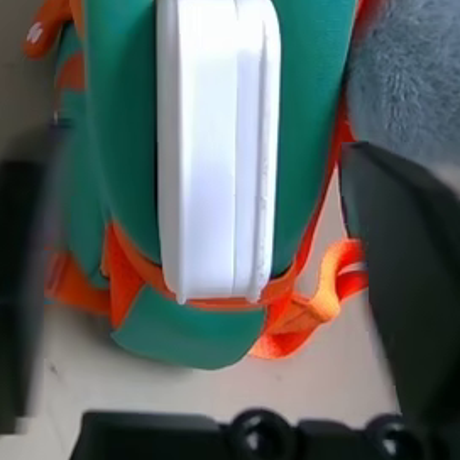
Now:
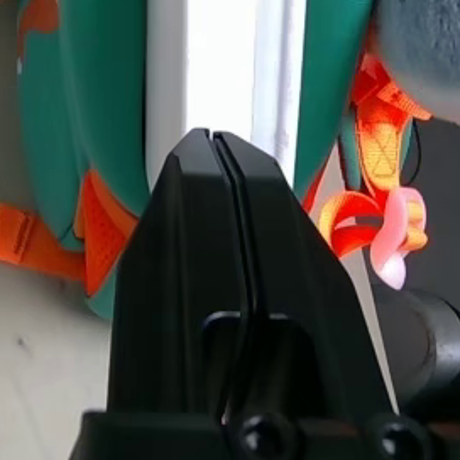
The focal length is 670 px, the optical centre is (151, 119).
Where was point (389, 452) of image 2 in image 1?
on the gripper
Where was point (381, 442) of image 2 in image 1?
on the gripper
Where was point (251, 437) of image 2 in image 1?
on the gripper
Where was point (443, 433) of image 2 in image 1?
on the gripper
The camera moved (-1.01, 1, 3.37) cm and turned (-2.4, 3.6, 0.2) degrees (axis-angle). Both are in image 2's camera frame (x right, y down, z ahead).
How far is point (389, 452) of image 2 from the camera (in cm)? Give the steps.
Match in image 1: it moves with the camera, so can't triangulate
Depth by eye ≈ 6.0 cm
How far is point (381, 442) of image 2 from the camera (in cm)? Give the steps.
Match in image 1: it moves with the camera, so can't triangulate
Depth by eye ≈ 6.1 cm
